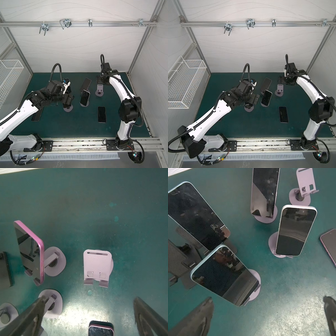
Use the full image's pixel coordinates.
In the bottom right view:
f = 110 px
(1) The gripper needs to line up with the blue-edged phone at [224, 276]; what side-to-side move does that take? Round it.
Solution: Left by 8 cm
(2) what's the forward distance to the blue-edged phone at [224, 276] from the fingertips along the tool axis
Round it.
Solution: 10 cm
